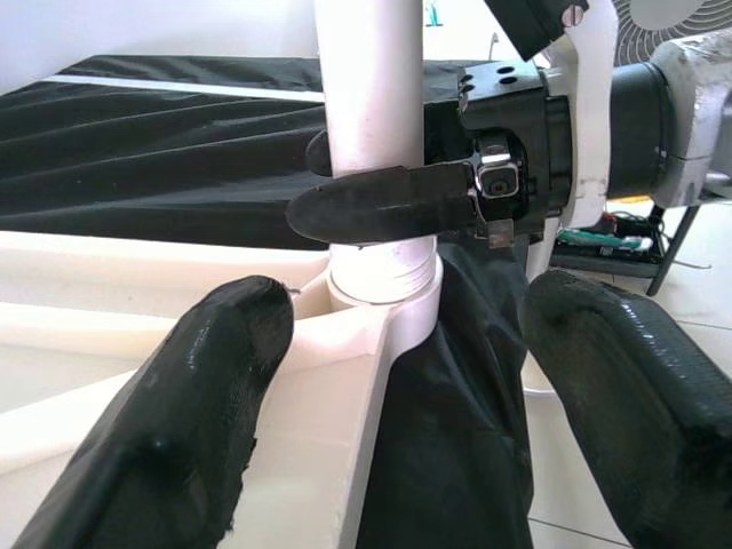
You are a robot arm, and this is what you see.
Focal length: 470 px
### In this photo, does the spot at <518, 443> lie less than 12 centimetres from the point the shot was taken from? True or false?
false

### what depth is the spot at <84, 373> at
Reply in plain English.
It's roughly 17.5 centimetres from the lens.

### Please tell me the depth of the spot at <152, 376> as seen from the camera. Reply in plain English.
The depth is 6.2 centimetres.

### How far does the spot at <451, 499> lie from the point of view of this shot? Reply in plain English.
Roughly 15.3 centimetres from the viewpoint.

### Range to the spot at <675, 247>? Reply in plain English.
89.5 centimetres or so.

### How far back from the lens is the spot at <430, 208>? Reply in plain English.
The camera is 14.9 centimetres from the spot at <430, 208>.

